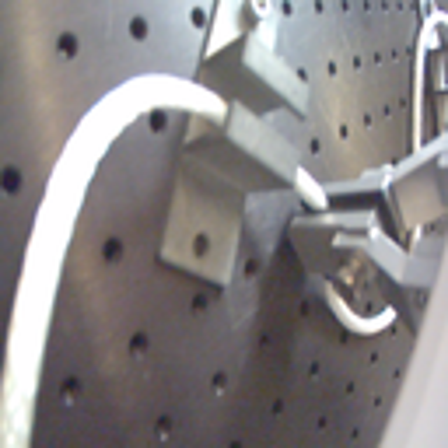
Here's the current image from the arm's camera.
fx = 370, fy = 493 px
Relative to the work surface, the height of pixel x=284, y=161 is 2.8 cm.
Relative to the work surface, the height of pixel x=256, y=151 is 2.8 cm.
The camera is 10.8 cm above the work surface.
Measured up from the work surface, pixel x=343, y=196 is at 3.1 cm.
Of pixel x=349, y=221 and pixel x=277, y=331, pixel x=349, y=221 is higher.
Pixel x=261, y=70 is 2.8 cm above the work surface.
